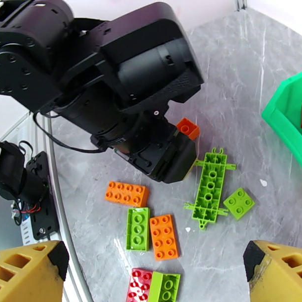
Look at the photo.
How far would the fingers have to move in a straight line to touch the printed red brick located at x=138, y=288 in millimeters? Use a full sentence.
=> The distance from the fingertips to the printed red brick located at x=138, y=288 is 197 millimetres.
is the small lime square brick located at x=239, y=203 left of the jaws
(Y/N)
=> N
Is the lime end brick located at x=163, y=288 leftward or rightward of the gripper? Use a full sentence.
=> To line up with the lime end brick located at x=163, y=288, the gripper must shift right.
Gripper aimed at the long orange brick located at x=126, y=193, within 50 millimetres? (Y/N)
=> N
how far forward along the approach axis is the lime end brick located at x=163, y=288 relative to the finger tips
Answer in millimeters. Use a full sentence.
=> Along the gripper's pointing direction, the lime end brick located at x=163, y=288 lies ahead of the fingertips by 60 millimetres.
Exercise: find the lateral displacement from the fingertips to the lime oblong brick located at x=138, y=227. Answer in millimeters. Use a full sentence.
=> With respect to the gripper tips, the lateral displacement of the lime oblong brick located at x=138, y=227 is 25 millimetres to the left.
